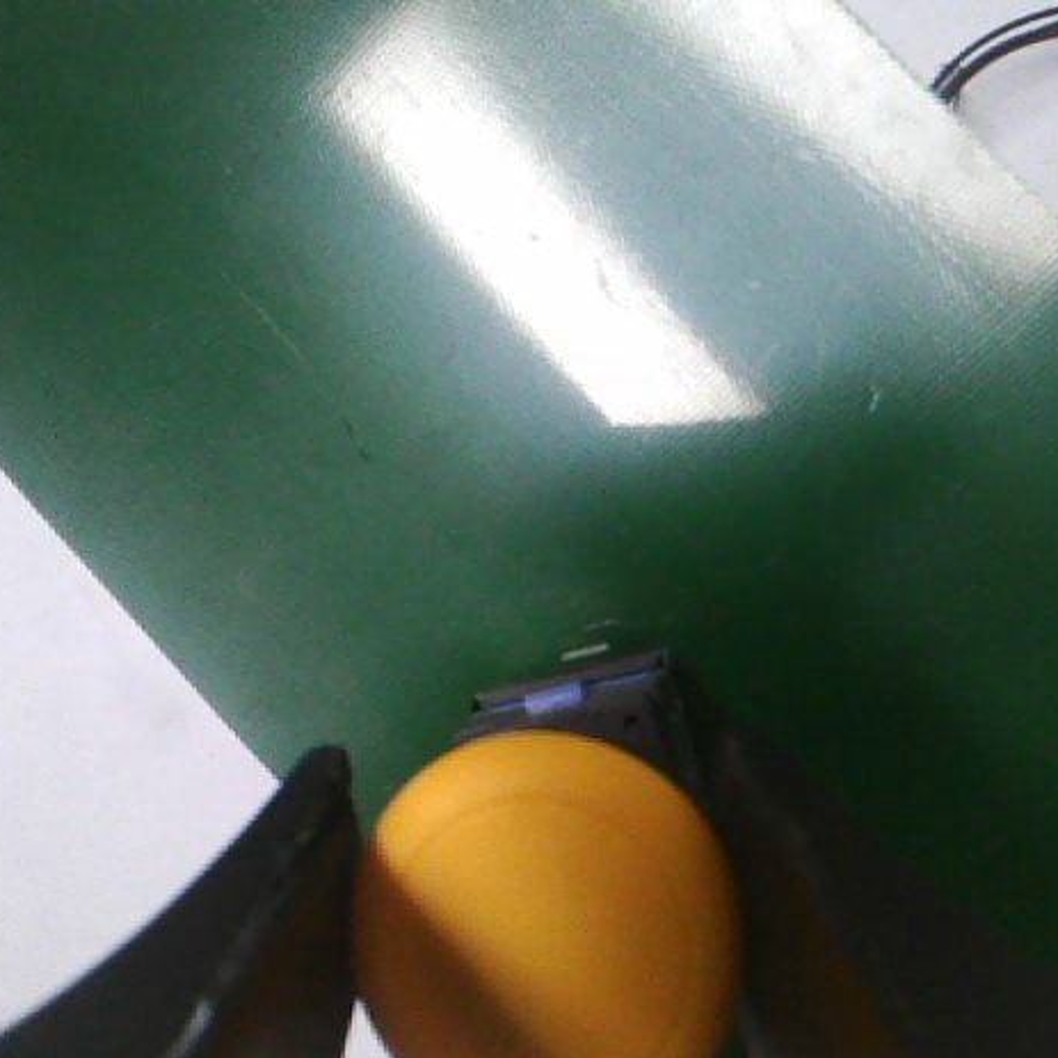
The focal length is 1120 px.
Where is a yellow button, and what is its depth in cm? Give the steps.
Pixel: (549, 926)
Edge pixels: (357, 914), (736, 914)
Span in pixels = 736 − 357 = 379 px
Physical span ≈ 3.3 cm
Distance = focal length × physical span / span in pixels = 1120 × 3.3 / 379 = 9.8 cm
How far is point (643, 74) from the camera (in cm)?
17.3
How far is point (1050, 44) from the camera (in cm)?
23.0
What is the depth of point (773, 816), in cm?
9.4
